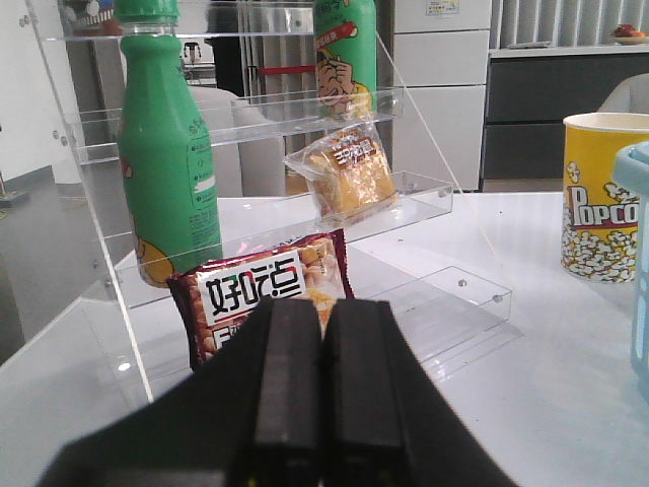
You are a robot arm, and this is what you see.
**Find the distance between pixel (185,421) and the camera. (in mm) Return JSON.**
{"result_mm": 69}

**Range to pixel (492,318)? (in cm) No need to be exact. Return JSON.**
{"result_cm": 51}

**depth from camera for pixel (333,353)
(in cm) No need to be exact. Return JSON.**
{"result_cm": 9}

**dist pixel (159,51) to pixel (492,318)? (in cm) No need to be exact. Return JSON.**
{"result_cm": 39}

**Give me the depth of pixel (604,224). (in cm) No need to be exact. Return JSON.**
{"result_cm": 55}

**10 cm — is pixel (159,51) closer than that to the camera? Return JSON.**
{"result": false}

